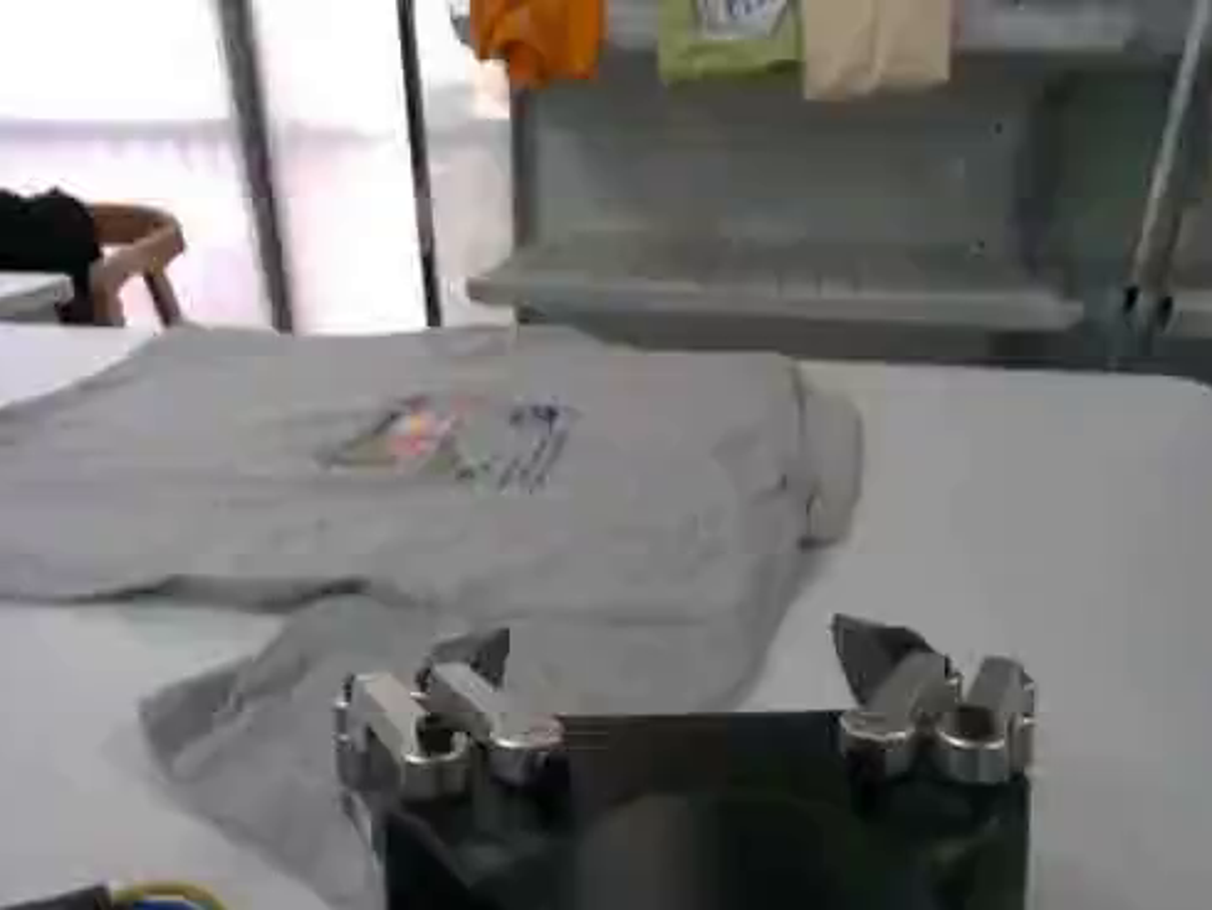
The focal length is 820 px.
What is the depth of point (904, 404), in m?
0.603
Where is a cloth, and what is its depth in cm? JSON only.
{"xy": [876, 43], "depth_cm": 104.8}
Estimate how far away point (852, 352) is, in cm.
154.4
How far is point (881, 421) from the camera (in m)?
0.572
